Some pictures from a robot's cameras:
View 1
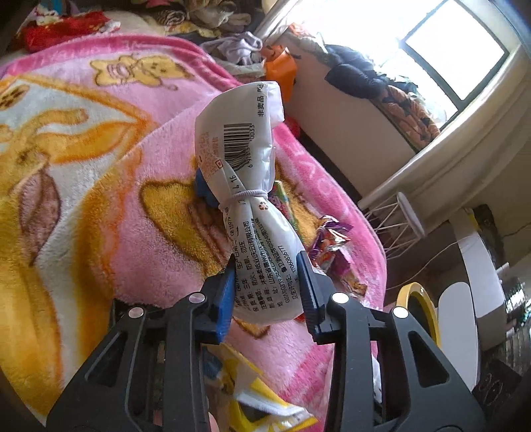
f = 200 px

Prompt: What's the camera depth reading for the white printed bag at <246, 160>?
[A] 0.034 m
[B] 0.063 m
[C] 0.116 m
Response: [C]

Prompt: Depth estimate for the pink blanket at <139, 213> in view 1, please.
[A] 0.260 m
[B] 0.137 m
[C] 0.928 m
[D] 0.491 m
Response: [B]

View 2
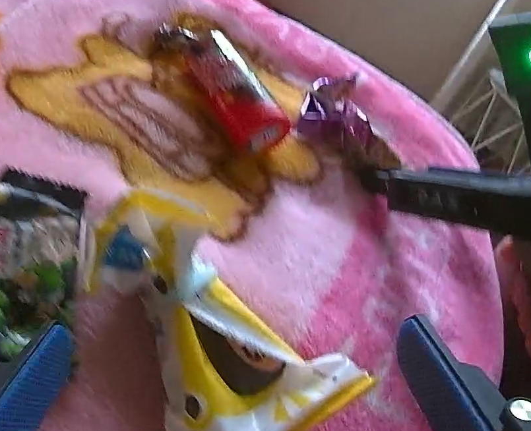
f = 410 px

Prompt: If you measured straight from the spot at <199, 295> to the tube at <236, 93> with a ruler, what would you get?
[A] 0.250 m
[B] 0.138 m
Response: [B]

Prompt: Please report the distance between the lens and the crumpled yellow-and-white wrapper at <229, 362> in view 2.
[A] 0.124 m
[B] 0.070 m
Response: [A]

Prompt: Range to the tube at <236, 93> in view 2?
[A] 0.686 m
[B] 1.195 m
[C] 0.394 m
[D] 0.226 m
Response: [D]

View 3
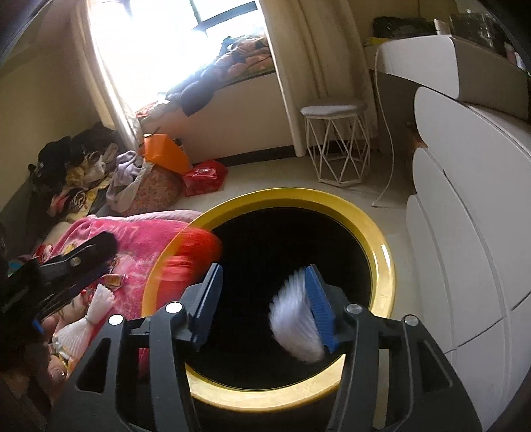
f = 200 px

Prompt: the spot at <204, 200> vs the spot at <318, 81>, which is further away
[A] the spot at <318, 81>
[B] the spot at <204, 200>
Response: [B]

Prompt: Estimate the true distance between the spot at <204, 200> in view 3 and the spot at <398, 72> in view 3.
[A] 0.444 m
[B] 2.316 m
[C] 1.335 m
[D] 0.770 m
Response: [C]

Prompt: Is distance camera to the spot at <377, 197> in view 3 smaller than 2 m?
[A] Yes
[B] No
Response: [A]

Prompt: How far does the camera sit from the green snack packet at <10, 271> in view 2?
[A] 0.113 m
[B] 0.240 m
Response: [A]

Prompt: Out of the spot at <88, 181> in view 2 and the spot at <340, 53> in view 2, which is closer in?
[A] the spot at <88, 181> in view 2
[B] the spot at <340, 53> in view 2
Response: [A]

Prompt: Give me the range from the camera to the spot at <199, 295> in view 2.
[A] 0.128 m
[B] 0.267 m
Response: [A]

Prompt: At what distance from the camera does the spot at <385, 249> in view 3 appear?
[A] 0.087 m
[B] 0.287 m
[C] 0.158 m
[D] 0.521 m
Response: [C]

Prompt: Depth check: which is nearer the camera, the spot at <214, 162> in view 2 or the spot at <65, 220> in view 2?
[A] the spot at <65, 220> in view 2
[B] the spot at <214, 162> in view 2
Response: [A]

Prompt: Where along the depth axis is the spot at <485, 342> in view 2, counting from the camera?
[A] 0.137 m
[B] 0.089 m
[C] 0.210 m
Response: [C]

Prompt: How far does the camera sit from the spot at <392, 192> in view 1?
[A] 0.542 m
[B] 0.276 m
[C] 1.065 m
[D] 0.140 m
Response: [C]

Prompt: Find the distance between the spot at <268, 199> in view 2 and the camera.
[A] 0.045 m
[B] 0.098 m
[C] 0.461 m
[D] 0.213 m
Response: [D]

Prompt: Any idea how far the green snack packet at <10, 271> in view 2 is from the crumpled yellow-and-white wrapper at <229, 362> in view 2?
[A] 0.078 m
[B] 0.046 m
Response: [A]

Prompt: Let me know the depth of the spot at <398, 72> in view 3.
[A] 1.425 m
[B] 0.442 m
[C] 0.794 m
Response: [B]

